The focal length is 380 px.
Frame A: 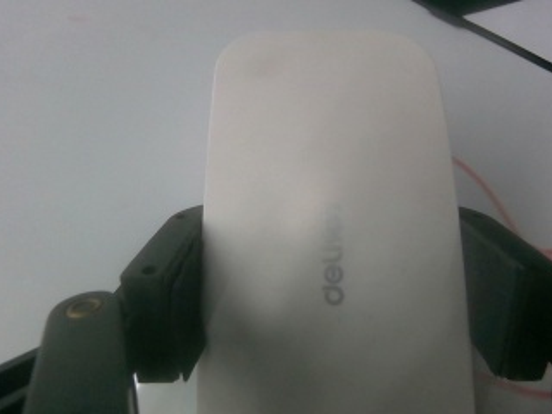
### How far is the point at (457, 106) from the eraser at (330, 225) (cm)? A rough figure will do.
7 centimeters

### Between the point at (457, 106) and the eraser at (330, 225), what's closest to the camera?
the eraser at (330, 225)

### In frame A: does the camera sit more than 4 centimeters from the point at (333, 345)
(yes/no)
yes

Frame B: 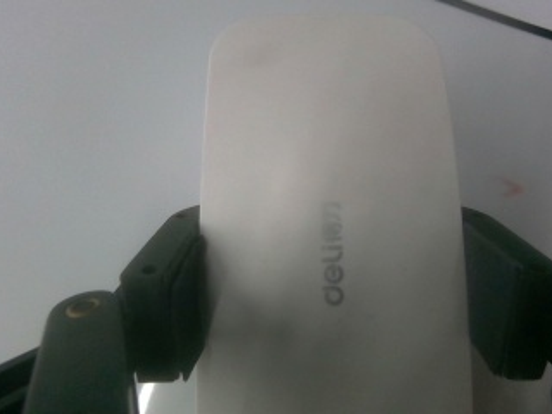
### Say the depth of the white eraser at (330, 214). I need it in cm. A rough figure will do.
8 centimeters

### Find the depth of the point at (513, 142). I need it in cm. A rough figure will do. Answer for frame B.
11 centimeters

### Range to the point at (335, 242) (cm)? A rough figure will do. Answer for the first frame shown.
8 centimeters

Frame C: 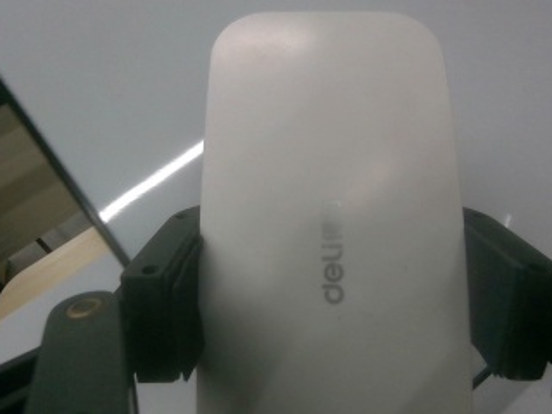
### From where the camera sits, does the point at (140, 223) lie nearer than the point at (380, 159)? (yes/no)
no

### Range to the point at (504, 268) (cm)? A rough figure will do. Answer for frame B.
7 centimeters

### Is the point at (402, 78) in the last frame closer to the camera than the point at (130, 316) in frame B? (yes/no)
no

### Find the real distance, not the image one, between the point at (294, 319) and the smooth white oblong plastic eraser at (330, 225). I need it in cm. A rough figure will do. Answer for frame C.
2 centimeters

